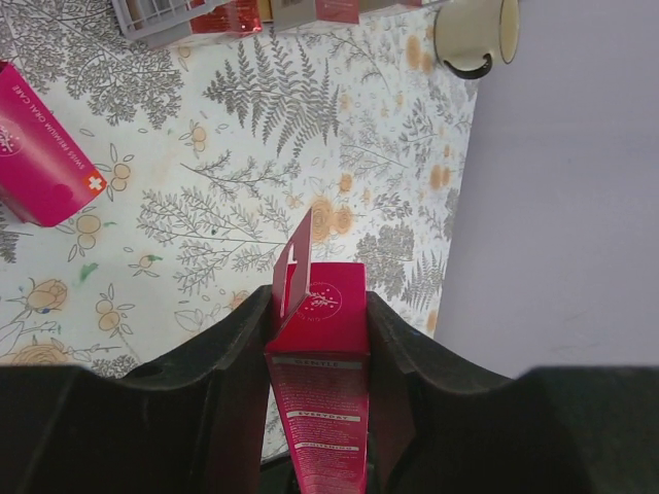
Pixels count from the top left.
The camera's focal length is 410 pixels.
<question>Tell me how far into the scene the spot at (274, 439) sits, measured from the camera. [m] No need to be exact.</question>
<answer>0.07</answer>
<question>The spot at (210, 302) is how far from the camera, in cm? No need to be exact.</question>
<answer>31</answer>
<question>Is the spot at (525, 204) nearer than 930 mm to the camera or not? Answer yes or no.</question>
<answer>Yes</answer>
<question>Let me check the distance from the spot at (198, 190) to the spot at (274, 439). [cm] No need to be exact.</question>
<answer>24</answer>
